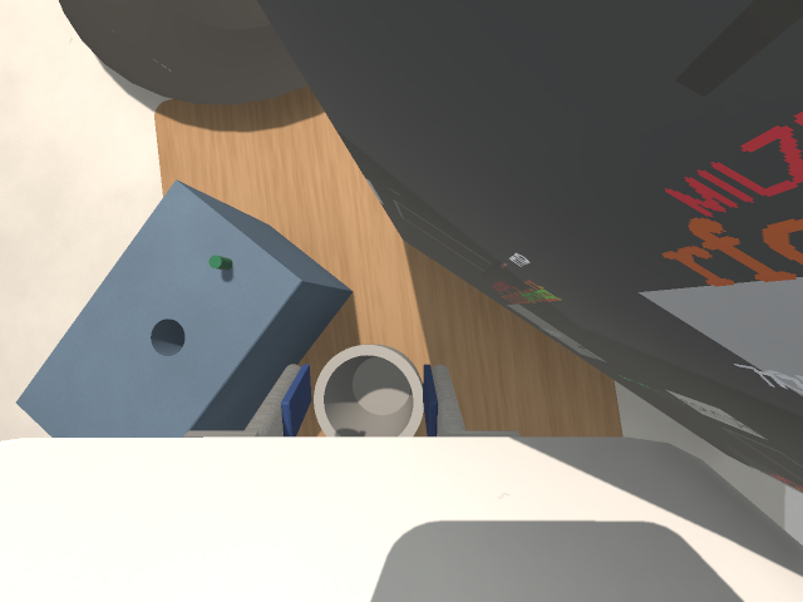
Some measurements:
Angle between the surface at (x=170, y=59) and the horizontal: 12 degrees
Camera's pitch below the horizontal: 83 degrees
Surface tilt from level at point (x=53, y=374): 0 degrees
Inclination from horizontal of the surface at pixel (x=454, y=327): 0 degrees
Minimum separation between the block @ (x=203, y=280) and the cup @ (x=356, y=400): 1.9 cm
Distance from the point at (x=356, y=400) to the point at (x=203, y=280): 10.1 cm
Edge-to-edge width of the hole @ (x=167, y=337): 1.4 cm
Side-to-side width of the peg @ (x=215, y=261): 0.5 cm
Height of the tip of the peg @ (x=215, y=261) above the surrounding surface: 0.7 cm
